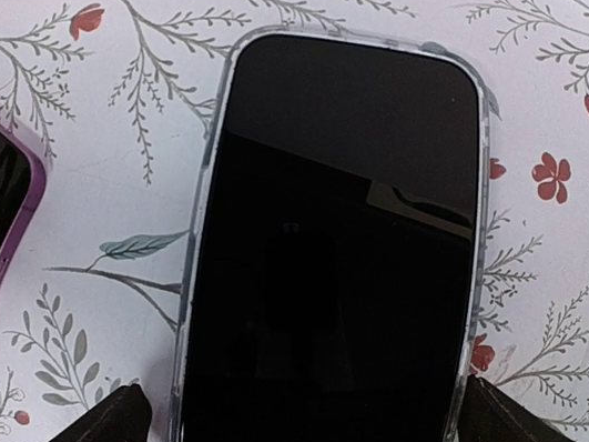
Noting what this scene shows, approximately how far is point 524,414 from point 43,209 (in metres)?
0.15

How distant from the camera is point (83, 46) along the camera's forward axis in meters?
0.11

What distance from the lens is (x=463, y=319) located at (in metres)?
0.09

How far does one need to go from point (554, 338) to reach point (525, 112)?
7.3 centimetres

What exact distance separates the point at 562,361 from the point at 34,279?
0.567ft

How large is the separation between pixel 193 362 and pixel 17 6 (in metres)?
0.16

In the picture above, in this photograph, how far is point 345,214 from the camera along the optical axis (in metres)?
0.09

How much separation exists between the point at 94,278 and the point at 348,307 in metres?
0.07

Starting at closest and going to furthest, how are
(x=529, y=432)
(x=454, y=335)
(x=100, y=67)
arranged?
1. (x=529, y=432)
2. (x=454, y=335)
3. (x=100, y=67)

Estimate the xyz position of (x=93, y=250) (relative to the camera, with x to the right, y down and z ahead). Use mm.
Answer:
(-60, 9, 103)

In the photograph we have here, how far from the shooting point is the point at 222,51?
0.11 m

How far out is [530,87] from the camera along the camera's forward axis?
0.10 metres

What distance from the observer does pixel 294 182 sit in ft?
0.31

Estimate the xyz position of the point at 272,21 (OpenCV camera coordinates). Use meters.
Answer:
(-0.007, -0.063, 0.109)

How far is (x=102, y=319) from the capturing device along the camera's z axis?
0.10m

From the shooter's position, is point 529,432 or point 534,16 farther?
point 534,16

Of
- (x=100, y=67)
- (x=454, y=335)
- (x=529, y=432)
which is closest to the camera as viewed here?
(x=529, y=432)

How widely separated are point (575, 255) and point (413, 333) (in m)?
0.06

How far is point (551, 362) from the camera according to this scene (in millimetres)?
95

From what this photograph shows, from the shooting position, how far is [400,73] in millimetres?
97

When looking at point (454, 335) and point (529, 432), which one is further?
point (454, 335)

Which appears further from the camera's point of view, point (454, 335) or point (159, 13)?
point (159, 13)

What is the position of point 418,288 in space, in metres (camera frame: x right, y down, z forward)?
(0.031, 0.017, 0.090)
